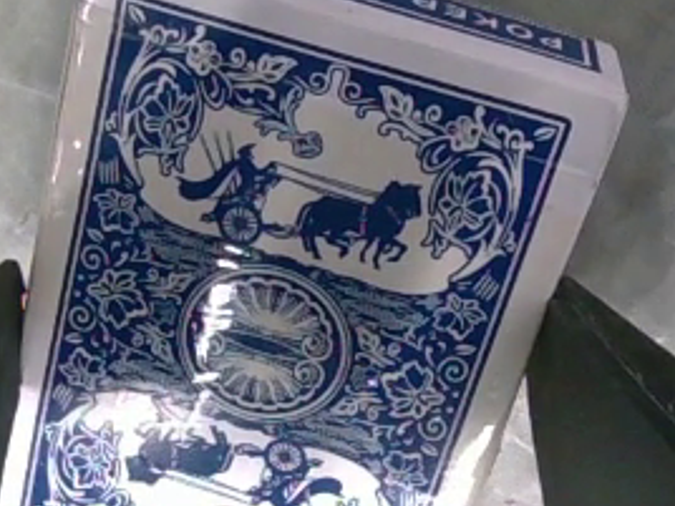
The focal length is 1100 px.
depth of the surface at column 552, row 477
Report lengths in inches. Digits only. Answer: 3
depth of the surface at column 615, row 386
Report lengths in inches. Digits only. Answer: 4
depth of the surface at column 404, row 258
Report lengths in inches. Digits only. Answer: 5
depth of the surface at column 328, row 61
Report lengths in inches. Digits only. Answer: 5
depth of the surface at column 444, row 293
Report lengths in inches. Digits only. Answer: 5
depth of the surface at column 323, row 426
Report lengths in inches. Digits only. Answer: 5
